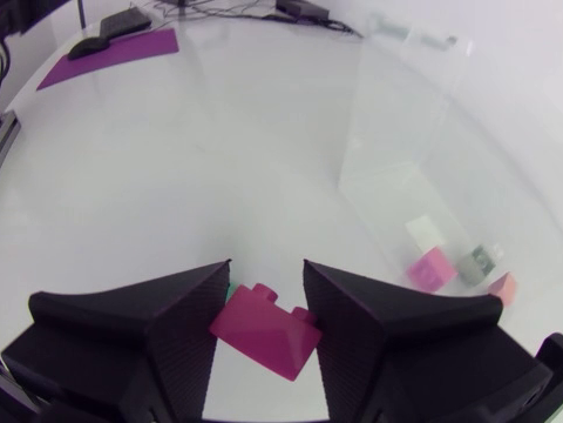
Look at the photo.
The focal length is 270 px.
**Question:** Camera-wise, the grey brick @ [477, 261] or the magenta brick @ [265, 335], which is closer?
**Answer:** The magenta brick

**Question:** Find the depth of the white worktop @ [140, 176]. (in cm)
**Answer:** About 24.7 cm

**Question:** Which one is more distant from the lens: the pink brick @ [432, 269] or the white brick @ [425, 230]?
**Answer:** The white brick

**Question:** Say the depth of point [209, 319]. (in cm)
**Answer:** About 7.6 cm

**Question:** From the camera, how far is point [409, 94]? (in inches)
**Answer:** About 8.7 in

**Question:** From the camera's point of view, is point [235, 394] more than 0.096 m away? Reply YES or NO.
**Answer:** YES

